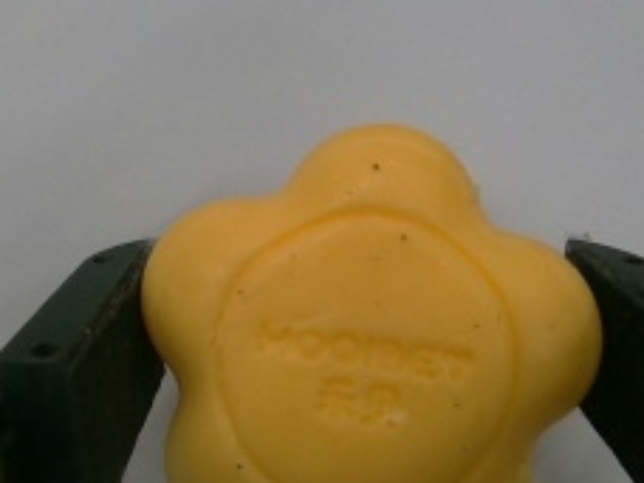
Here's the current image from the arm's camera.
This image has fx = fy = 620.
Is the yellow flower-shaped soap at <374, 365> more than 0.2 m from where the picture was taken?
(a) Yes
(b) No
b
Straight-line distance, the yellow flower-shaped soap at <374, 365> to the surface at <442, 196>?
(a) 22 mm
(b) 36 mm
a
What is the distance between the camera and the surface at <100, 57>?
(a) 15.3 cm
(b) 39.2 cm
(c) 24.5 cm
a
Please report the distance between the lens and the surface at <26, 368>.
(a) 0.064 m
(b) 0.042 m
a
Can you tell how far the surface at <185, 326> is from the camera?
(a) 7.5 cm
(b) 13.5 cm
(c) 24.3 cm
a
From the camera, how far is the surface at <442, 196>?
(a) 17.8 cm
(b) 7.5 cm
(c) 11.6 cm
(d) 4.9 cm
b
